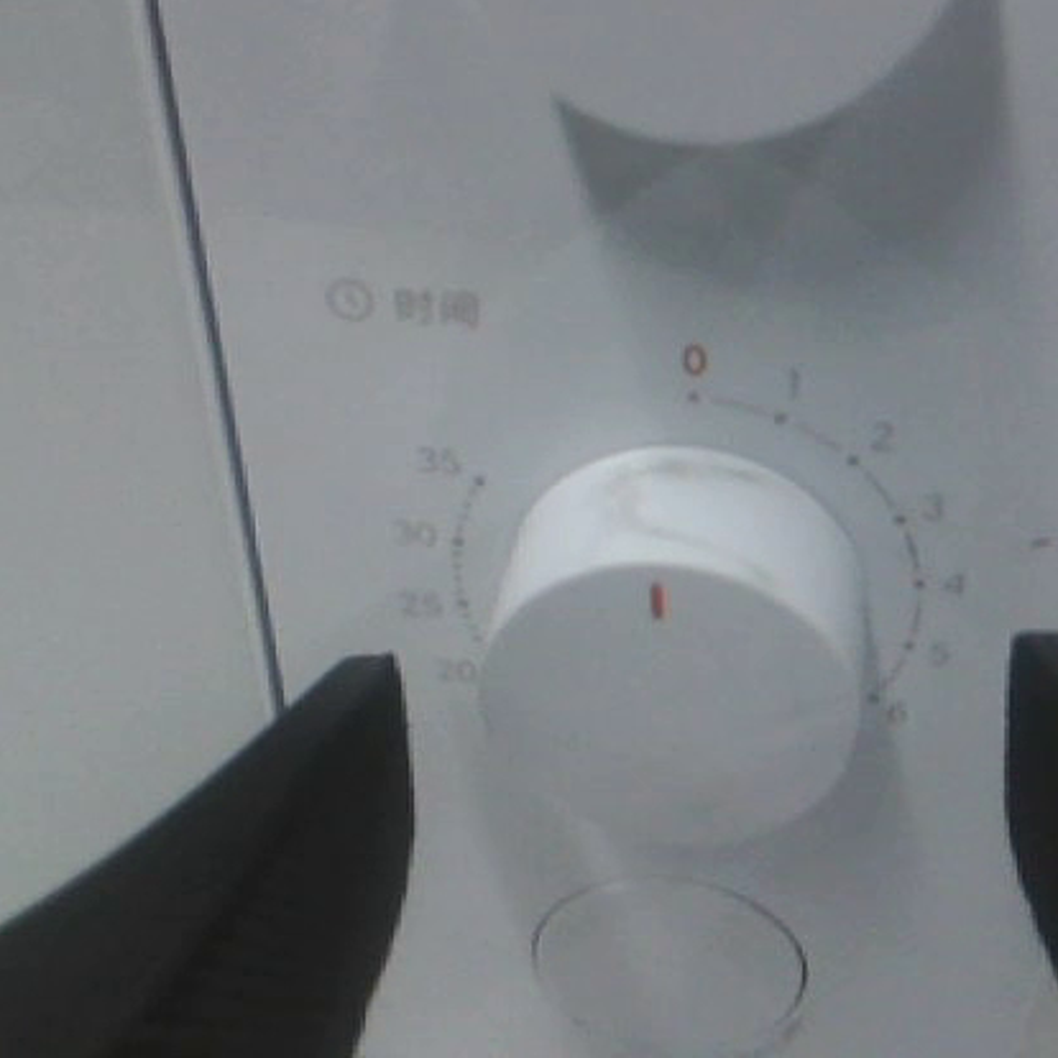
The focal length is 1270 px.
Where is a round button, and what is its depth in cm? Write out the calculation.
Pixel: (668, 957)
Edges: (535, 966), (806, 966)
Span in the image = 806 - 535 = 271 px
Actual span ~ 3.6 cm
Distance from the camera = focal length * actual span / span in the image = 1270 * 3.6 / 271 = 16.9 cm
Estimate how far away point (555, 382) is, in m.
0.122
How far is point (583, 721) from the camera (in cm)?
12.1
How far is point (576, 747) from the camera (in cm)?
12.3
